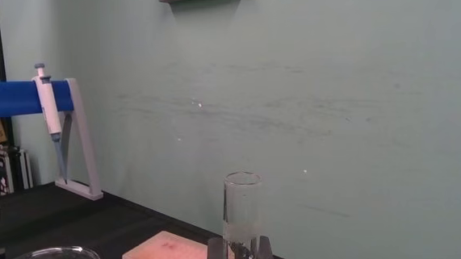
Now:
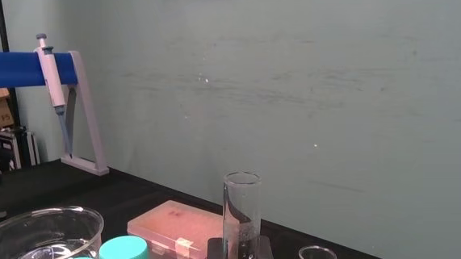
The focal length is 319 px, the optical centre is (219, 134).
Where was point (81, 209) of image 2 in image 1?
[81, 249]
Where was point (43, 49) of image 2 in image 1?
[41, 78]
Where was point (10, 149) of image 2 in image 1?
[2, 167]
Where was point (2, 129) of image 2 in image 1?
out of view
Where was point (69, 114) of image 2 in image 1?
[65, 139]
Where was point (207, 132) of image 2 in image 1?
[200, 155]
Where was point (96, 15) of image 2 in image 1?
[92, 38]
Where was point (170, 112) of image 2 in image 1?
[164, 135]
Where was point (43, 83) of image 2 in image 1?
[40, 111]
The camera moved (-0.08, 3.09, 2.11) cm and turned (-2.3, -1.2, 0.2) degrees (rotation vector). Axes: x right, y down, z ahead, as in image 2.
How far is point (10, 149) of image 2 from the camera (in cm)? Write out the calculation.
In image 1: (2, 167)
Lens distortion: small
Corrected for the turn = (2, 167) rotated by (2.3, 1.2, -0.2) degrees = (12, 154)
Disparity in y = 154 - 149 = 5 px, too small to triangulate
Depth by eye ≈ 155.4 cm
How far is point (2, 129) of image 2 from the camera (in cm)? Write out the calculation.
In image 1: out of view, so can't triangulate
Depth by eye ≈ 163.3 cm
